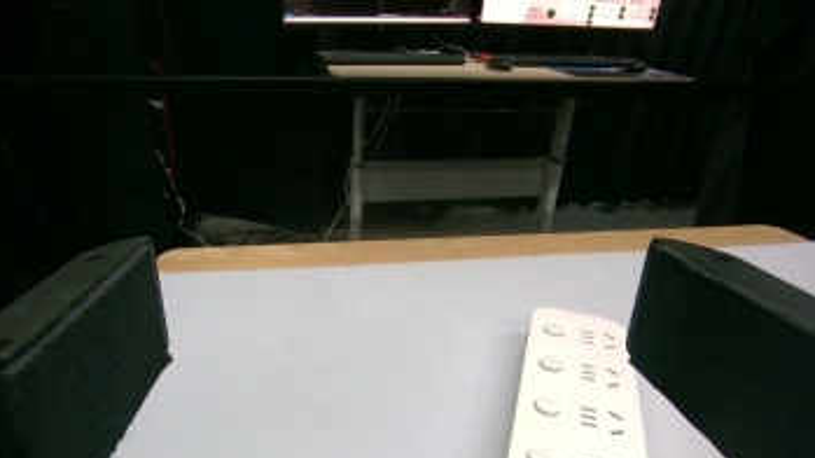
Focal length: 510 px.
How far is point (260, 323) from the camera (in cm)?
42.1
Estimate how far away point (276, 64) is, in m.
1.981
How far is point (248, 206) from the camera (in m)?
2.312
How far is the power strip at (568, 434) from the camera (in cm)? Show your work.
Actual size ≈ 7.4 cm
Opposite edges: (510, 434), (643, 434)
Size in the image = 643 - 510 = 133 px
Depth = focal length * actual size / size in the image = 510 * 7.4 / 133 = 28.4 cm
